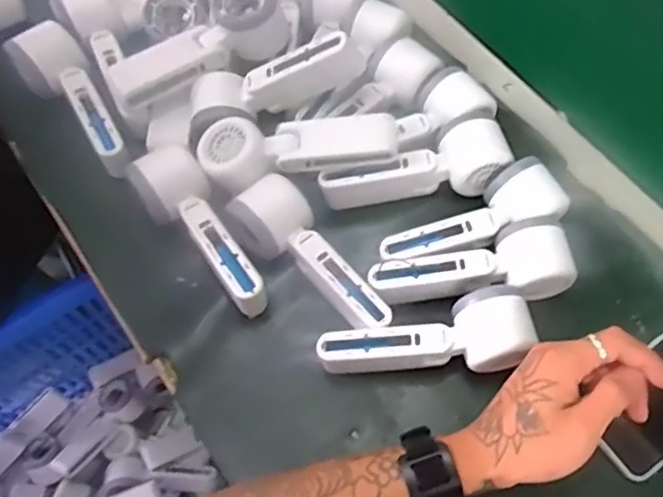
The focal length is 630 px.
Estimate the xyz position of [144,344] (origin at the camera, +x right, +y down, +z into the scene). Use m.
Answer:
(-0.148, 0.078, 0.531)

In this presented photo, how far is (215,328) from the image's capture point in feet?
1.754

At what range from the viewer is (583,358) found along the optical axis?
39.8 centimetres

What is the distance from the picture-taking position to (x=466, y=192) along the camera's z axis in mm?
544

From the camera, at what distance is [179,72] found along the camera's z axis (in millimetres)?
576

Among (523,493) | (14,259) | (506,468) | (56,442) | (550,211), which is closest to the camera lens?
(506,468)

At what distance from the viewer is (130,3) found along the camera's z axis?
2.175ft

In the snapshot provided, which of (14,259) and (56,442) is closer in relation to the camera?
(14,259)

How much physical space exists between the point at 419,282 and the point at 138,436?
2.280 ft

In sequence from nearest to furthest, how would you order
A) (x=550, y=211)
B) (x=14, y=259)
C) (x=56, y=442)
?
(x=550, y=211) < (x=14, y=259) < (x=56, y=442)

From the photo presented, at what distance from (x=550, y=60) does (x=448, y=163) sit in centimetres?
36.3

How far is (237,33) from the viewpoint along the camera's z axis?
579 mm

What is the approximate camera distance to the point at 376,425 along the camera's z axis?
1.597ft

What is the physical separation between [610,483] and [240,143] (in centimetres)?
39.8

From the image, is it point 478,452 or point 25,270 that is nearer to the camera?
point 478,452

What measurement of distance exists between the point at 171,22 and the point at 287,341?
31.3 cm

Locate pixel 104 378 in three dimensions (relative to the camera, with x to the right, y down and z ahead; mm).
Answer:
(-357, 210, 1058)

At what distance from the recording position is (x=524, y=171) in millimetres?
514

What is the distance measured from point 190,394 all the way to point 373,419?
146mm

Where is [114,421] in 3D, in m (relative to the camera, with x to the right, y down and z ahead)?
(-0.330, 0.270, 1.020)

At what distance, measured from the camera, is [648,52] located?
0.786 m

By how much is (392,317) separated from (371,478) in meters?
0.127

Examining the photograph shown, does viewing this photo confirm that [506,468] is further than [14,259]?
No
